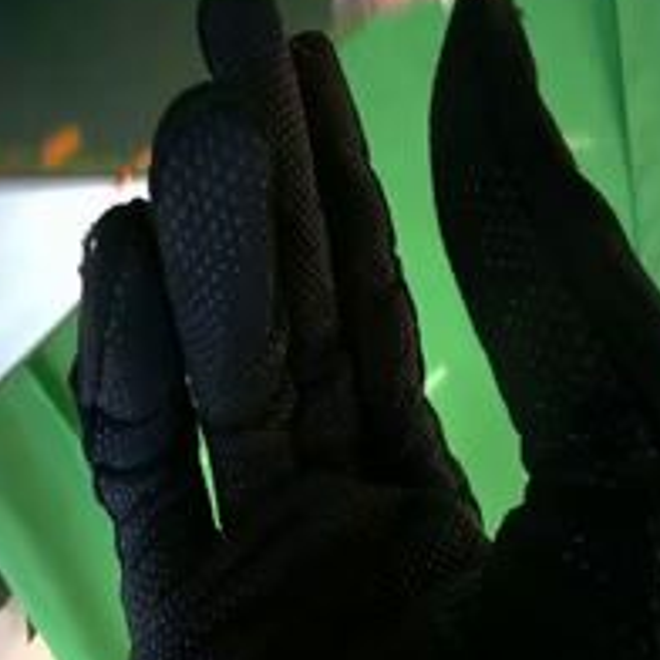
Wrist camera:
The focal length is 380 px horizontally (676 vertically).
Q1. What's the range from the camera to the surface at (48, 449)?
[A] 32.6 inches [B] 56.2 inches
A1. A

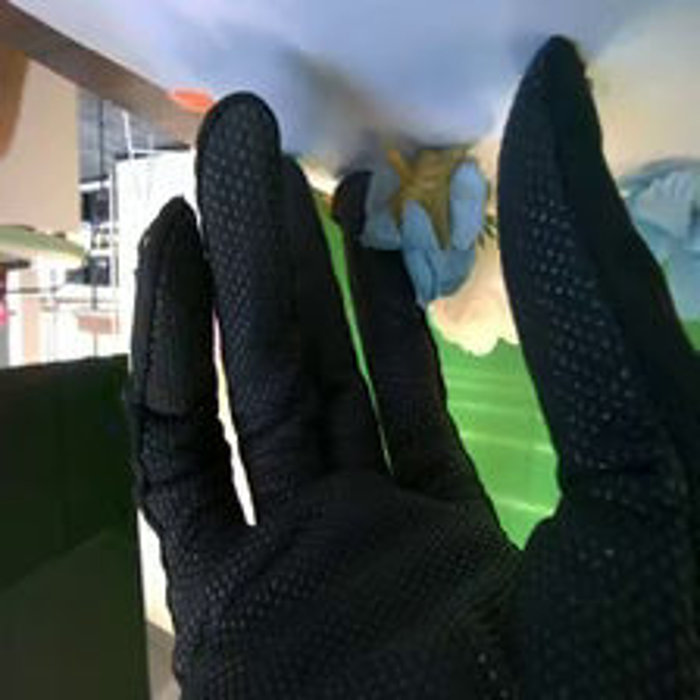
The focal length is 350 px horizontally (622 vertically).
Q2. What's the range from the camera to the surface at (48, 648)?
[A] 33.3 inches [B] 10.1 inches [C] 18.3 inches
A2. C

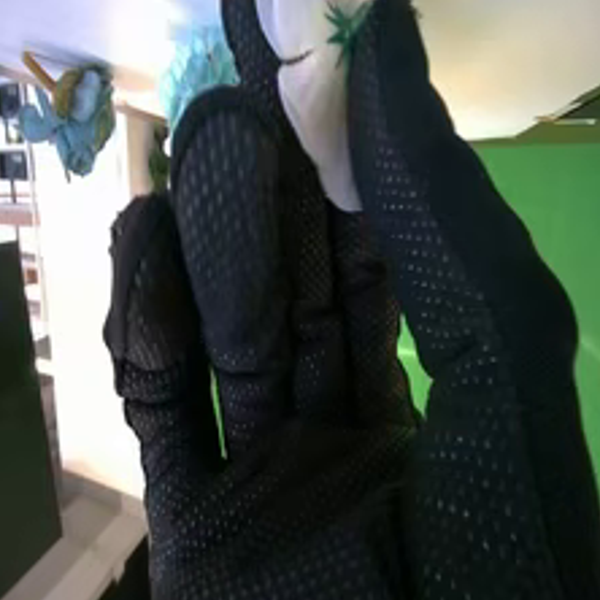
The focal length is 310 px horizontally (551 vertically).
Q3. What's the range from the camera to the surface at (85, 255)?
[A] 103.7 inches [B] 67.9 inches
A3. A

